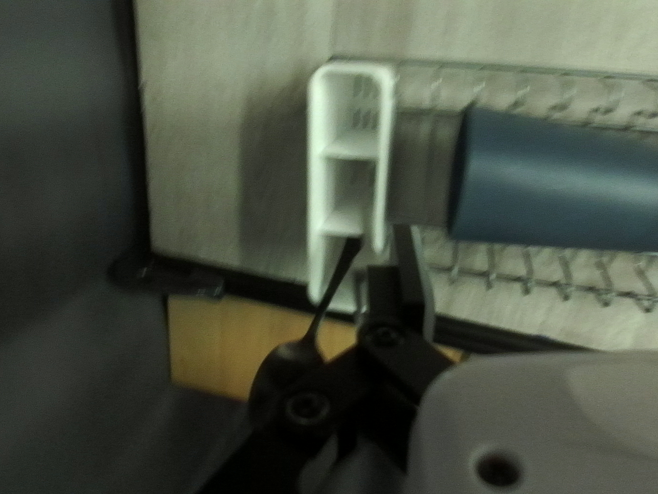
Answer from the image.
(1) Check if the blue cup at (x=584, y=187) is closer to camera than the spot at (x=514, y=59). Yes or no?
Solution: Yes
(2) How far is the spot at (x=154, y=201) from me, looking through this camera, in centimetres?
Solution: The depth is 44.3 cm.
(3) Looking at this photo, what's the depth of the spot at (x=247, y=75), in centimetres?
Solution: Roughly 38.7 cm.
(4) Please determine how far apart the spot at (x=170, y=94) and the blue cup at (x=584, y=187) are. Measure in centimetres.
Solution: Just about 31.7 cm.
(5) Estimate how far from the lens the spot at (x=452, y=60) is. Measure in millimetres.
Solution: 351 mm.
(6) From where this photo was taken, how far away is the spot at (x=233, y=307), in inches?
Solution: 18.5 in from the camera.
